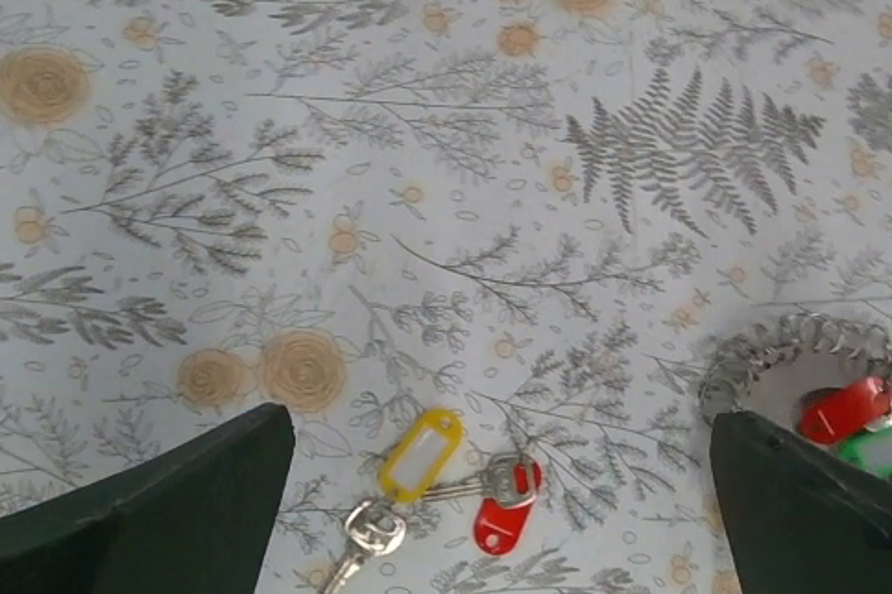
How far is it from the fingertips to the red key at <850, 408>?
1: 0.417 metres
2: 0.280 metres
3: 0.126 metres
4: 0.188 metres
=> 2
